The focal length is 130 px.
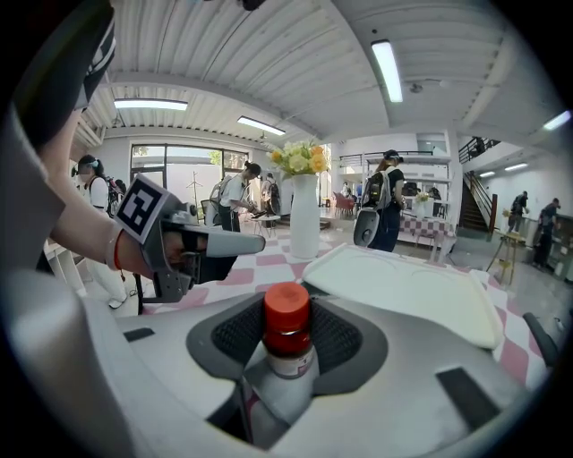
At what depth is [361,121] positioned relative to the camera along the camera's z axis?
2.553 meters

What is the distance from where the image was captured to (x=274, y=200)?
12.669 ft

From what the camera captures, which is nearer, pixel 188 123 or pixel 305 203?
pixel 305 203

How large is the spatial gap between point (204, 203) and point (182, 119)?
2162mm

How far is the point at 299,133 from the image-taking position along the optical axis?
3.542m

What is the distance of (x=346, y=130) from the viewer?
3100 millimetres

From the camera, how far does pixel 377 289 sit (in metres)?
0.137

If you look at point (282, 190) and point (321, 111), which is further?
point (282, 190)

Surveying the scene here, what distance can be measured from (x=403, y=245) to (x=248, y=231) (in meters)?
3.818

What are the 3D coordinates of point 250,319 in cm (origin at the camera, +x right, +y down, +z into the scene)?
(-2.4, 6.4, 7.9)

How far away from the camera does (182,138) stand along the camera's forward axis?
2778 mm

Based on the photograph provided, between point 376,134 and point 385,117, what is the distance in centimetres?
68.6

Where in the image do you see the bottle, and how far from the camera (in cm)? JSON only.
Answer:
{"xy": [286, 340], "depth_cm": 8.1}

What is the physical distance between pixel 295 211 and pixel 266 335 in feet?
1.075

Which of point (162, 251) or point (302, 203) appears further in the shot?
point (302, 203)

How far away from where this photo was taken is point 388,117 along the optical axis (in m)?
2.024

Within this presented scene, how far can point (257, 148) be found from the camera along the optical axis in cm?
417.9

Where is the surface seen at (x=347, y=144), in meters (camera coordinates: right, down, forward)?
(2.857, -3.746, 5.426)
